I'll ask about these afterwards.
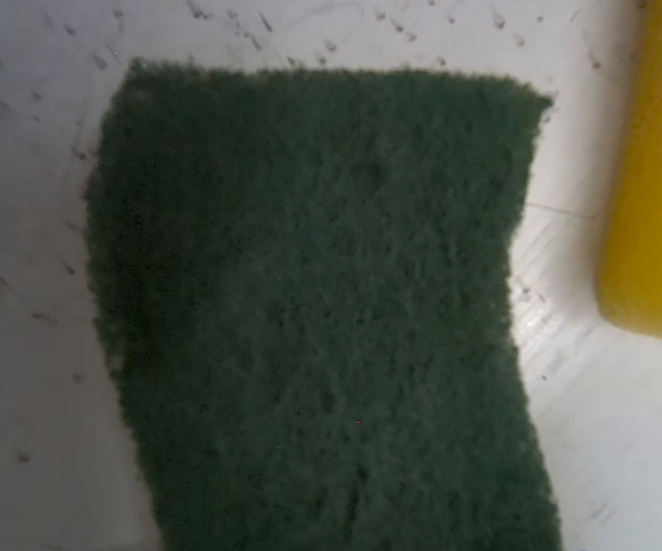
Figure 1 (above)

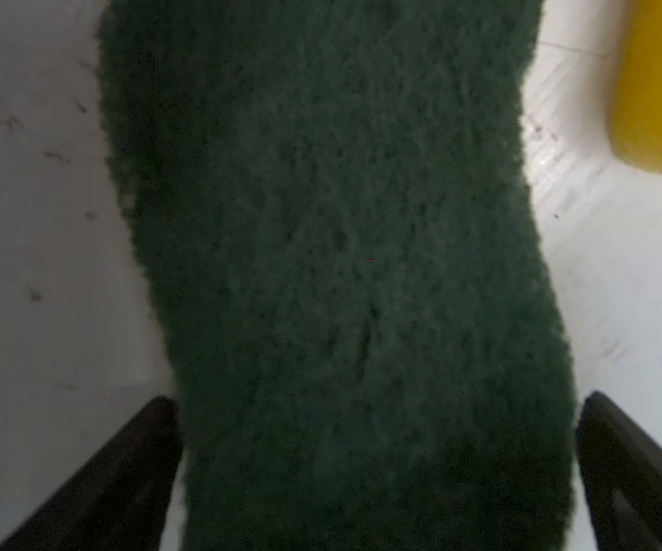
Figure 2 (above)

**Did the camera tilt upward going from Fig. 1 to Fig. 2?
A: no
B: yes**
A

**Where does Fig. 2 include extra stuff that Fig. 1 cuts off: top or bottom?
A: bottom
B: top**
A

